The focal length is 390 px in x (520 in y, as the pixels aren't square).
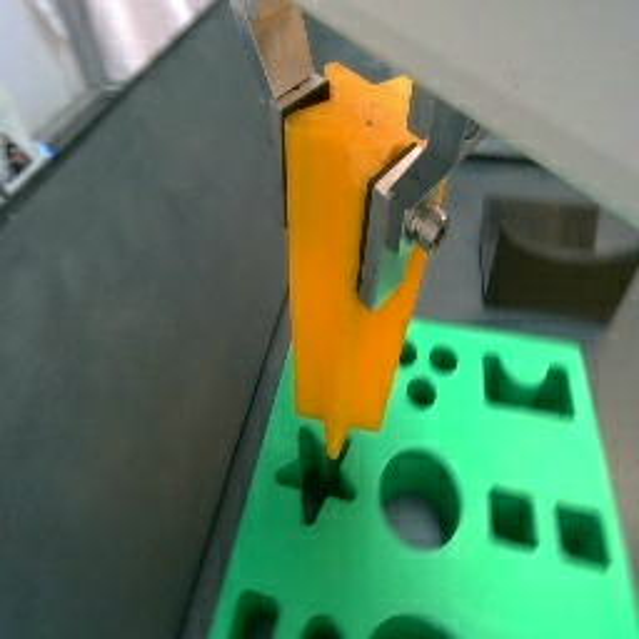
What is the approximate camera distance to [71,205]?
0.292 m

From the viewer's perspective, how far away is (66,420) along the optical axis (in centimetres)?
25.1

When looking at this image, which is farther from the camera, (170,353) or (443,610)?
(170,353)

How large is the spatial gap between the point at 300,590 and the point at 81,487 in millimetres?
147

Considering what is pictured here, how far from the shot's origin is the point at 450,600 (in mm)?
221

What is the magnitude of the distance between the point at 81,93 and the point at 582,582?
3.530 ft

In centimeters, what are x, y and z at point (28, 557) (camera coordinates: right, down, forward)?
(-16.1, 10.1, 22.0)

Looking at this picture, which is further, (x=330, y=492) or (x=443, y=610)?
(x=330, y=492)

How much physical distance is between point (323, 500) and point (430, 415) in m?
0.096

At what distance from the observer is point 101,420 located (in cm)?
26.6

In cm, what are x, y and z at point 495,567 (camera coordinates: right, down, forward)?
(10.8, 10.9, 22.8)

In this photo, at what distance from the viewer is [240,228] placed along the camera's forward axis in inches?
16.04

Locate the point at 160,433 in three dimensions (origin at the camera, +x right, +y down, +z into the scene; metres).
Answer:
(-0.113, 0.063, 0.293)

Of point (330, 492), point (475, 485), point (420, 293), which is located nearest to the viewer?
point (475, 485)

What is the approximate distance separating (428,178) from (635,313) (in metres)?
0.394

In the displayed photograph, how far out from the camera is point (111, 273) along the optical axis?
11.78 inches

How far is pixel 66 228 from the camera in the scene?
28.4 cm

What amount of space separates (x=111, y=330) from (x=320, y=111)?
0.736 ft

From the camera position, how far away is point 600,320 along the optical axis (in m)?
0.380

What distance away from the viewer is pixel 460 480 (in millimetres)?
258

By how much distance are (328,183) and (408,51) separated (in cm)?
5.6

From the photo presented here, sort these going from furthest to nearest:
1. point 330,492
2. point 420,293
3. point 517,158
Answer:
point 517,158
point 420,293
point 330,492
